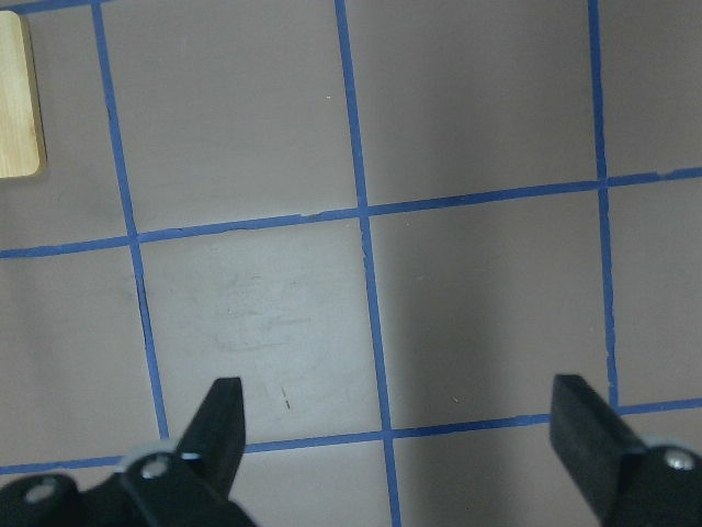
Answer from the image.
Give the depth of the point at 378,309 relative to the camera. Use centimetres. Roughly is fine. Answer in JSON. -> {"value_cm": 54}
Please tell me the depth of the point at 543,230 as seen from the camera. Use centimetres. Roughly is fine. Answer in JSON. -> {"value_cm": 52}
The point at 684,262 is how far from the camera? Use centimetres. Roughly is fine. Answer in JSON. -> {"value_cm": 52}
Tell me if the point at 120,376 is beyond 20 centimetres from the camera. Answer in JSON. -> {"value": true}
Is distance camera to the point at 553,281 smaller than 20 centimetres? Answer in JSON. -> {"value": false}
